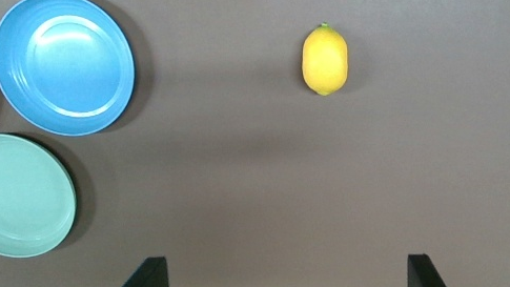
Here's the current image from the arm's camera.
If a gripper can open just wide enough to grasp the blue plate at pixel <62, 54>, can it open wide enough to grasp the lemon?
yes
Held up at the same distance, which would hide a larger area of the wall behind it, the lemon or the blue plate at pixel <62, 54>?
the blue plate
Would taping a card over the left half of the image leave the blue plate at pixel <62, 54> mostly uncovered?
no
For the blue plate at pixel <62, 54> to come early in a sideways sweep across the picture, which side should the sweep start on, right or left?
left
